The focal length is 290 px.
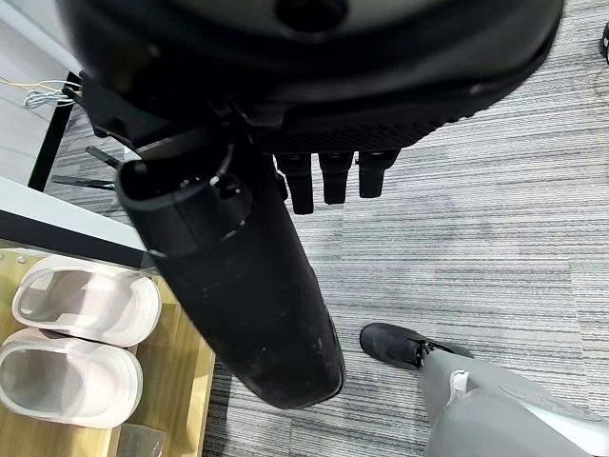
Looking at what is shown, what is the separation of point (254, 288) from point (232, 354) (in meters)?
0.02

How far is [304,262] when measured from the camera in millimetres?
80

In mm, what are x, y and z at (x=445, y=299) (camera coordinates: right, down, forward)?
(277, 121, 559)

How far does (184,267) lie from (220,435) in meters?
0.70

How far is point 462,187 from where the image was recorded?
0.61 m

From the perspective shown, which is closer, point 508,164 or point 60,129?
point 508,164

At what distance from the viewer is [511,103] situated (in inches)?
24.67

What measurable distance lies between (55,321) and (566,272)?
799mm

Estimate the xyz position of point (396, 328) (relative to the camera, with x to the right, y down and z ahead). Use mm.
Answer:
(181, 179, 560)

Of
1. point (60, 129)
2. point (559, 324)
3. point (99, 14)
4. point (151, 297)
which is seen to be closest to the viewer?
point (99, 14)

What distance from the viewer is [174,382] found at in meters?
0.56

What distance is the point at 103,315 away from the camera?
34.4 centimetres

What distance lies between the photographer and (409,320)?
0.57m

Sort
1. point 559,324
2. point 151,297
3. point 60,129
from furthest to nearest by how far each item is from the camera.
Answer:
point 60,129 > point 559,324 > point 151,297

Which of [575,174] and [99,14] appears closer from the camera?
[99,14]

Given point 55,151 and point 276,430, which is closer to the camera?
point 276,430

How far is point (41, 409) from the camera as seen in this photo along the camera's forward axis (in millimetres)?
323

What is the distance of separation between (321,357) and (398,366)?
52.7 centimetres

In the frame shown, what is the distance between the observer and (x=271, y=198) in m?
0.07

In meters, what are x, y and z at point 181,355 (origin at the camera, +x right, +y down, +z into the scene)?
(-0.244, 0.235, 0.572)

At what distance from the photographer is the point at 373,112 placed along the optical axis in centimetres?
5.3

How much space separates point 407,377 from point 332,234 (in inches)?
12.77

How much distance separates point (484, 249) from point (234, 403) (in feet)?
1.99
